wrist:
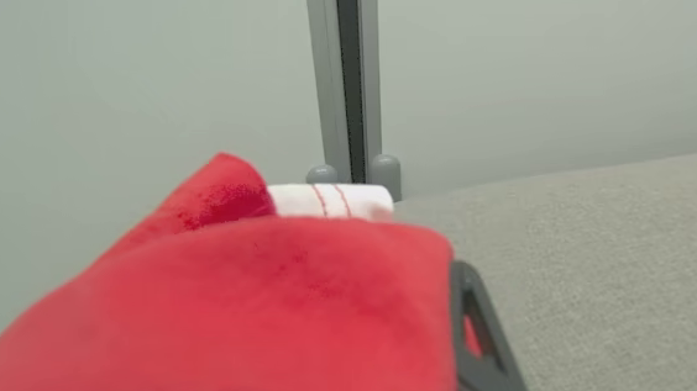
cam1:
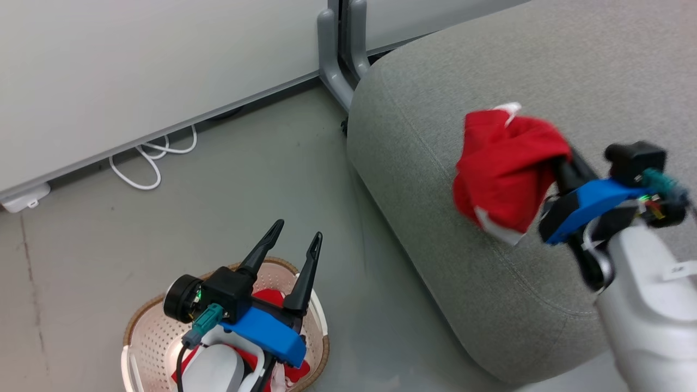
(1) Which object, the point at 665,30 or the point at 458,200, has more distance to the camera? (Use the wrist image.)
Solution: The point at 665,30.
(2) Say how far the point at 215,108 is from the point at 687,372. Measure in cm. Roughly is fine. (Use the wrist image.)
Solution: About 56 cm.
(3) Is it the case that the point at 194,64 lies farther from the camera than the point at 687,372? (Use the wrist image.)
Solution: Yep.
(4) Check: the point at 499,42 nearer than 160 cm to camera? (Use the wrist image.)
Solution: Yep.
